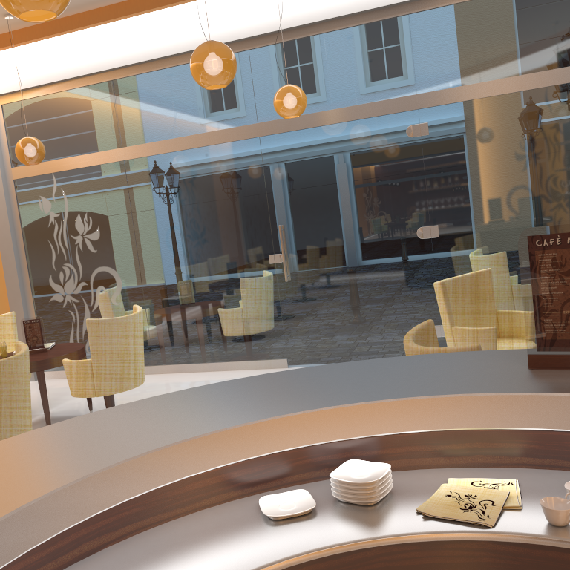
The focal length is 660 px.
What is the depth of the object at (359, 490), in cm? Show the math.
Opposite edges: (331, 492), (392, 489)
True span ≈ 17.3 cm
Span in pixels = √((392 - 331)² + (492 - 489)²) = 61 px
Distance from the camera = focal length · true span / span in pixels = 660 · 17.3 / 61 = 187.2 cm
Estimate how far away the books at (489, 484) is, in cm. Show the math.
Opposite edges: (447, 483), (519, 486)
True span ≈ 19.6 cm
Span in pixels = √((519 - 447)² + (486 - 483)²) = 72 px
Distance from the camera = focal length · true span / span in pixels = 660 · 19.6 / 72 = 179.7 cm
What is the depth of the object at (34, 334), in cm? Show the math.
Opposite edges: (32, 318), (37, 350)
True span ≈ 29.9 cm
Span in pixels = √((37 - 32)² + (350 - 318)²) = 32 px
Distance from the camera = focal length · true span / span in pixels = 660 · 29.9 / 32 = 616.7 cm
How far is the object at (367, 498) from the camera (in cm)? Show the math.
Opposite edges: (331, 492), (390, 490)
True span ≈ 17.0 cm
Span in pixels = √((390 - 331)² + (492 - 490)²) = 59 px
Distance from the camera = focal length · true span / span in pixels = 660 · 17.0 / 59 = 190.2 cm
